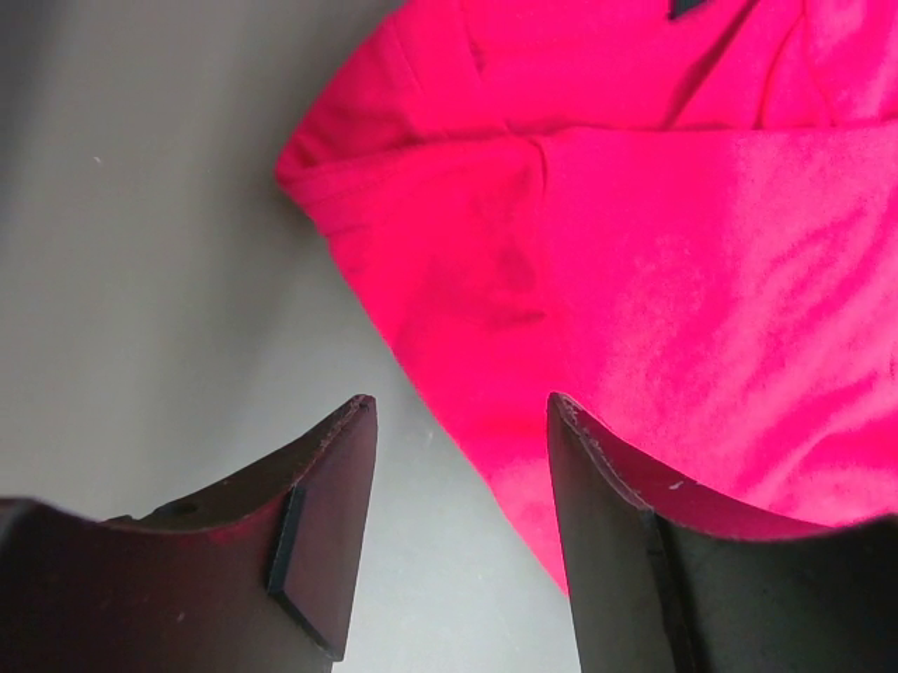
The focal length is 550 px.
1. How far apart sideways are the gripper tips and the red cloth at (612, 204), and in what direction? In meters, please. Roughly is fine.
Right 0.05m.
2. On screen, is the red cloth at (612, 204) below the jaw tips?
No.
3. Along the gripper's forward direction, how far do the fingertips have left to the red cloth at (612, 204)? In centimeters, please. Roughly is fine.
6cm.
